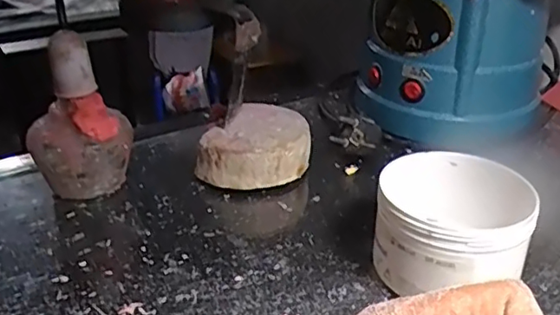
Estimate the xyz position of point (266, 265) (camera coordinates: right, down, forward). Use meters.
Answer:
(-0.009, 0.070, 0.386)

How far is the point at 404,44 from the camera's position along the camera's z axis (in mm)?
526

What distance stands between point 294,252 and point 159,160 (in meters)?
0.177

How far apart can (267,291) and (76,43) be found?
0.217 meters

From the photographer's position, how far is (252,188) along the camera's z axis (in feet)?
1.513

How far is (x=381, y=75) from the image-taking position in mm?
548

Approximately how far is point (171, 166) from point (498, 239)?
28.4 centimetres

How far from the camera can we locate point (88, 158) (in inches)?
17.14

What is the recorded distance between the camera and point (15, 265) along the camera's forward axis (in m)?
0.386

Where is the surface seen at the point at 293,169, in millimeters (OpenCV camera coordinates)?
(11, 10, 470)

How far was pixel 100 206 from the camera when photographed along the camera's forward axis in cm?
45.2

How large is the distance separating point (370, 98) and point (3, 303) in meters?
0.356

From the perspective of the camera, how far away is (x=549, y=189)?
47.3 cm

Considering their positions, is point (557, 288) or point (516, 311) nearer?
point (516, 311)

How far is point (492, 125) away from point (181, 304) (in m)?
0.330

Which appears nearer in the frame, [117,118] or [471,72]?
[117,118]

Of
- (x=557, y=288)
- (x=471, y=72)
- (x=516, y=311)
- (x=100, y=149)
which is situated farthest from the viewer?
(x=471, y=72)

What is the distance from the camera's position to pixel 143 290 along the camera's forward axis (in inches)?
14.37

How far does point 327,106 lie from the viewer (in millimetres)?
640

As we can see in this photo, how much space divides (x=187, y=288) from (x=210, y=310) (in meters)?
0.024

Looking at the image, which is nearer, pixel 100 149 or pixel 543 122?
pixel 100 149

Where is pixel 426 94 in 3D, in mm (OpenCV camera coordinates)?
(127, -55, 514)

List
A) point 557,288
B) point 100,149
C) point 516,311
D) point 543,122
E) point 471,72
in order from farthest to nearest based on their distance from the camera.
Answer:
point 543,122
point 471,72
point 100,149
point 557,288
point 516,311
